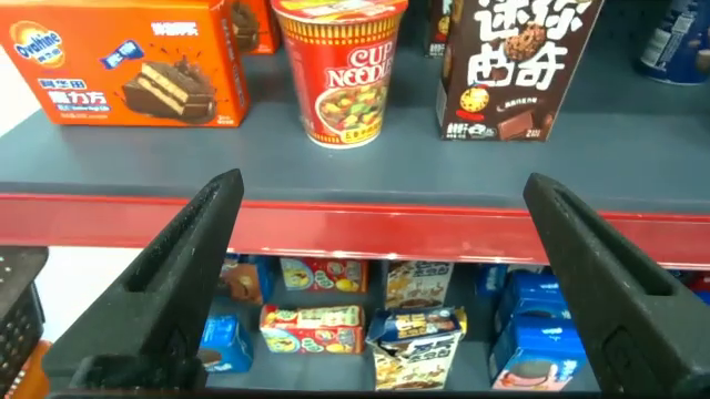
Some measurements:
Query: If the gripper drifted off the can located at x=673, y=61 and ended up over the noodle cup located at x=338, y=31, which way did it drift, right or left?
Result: Left.
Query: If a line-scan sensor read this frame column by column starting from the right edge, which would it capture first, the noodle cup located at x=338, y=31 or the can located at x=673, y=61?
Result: The can.
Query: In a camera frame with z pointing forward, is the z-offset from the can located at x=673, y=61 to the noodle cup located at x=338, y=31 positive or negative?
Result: Negative.
